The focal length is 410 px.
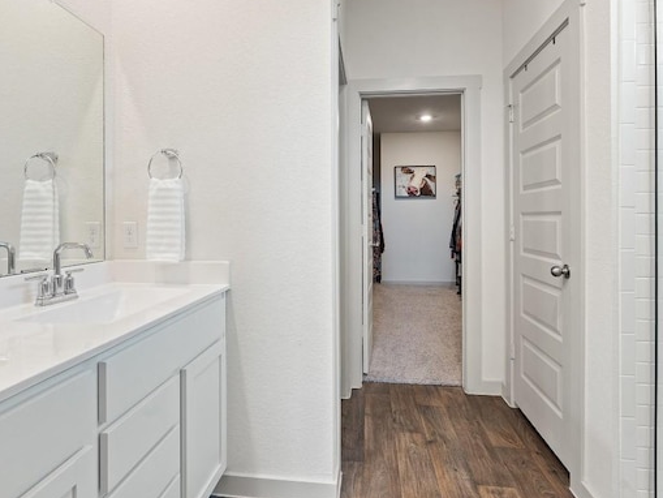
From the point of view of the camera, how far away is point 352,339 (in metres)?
2.78

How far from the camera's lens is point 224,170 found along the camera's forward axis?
1.71 metres

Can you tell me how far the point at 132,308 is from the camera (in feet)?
4.96

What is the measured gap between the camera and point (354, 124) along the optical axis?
279cm

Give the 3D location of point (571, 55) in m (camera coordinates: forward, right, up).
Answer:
(1.71, 1.01, 0.82)

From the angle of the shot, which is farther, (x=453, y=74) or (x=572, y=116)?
(x=453, y=74)

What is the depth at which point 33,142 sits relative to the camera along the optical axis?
1415 mm

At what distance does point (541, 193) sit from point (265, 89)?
1.46 meters

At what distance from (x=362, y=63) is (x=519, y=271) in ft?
5.68

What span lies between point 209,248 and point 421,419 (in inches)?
63.5

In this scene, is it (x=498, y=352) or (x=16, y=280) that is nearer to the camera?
(x=16, y=280)

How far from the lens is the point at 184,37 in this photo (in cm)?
171

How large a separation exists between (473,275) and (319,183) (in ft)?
5.13

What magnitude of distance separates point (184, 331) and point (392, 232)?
19.4ft

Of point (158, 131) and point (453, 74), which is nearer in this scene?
point (158, 131)

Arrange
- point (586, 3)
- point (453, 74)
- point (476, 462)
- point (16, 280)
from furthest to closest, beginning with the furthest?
point (453, 74) > point (476, 462) > point (586, 3) > point (16, 280)

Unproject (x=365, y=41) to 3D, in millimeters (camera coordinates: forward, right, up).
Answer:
(2822, 236, 1450)

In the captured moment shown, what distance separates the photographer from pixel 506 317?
8.86 feet

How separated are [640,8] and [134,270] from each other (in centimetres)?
216

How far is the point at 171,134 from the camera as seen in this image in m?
1.74

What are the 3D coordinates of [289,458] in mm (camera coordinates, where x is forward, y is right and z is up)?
(1713, -171, -858)

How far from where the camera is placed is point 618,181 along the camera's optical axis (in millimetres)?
1434

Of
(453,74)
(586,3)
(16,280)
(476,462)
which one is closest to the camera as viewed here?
(16,280)
